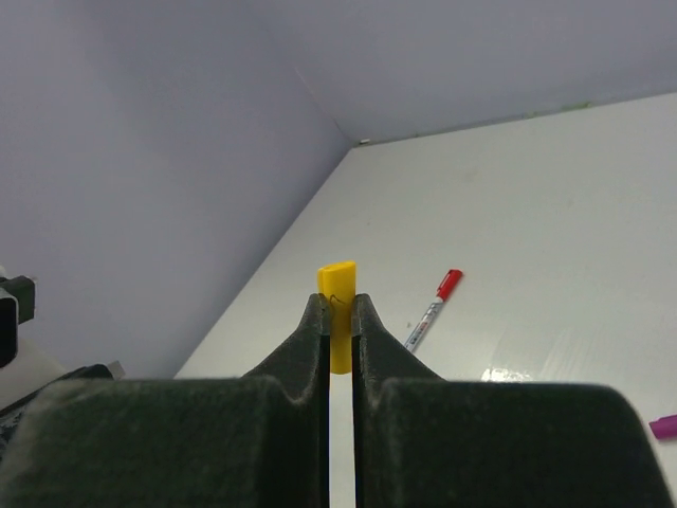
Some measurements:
Input: please estimate depth for point (416, 177)
Roughly is fine.
Output: Approximately 69 cm
Input: From the camera's viewpoint, is point (333, 192) closer in than point (555, 176)?
Output: No
Input: What's the camera depth reading for point (414, 152)? Roughly is fine.
Output: Approximately 75 cm
Input: What distance separates point (167, 50) from the camera? Roughly is fine.
Output: Approximately 72 cm
Input: In three-dimensional space, how far apart are point (41, 24) and point (70, 318)? Roughly is fine.
Output: Approximately 45 cm
Input: Give the 3D distance separating point (416, 177) and point (167, 50). Roughly is fine.
Output: Approximately 48 cm
Input: I'd like the distance from the camera to point (41, 24). Roughly is fine.
Output: Approximately 61 cm
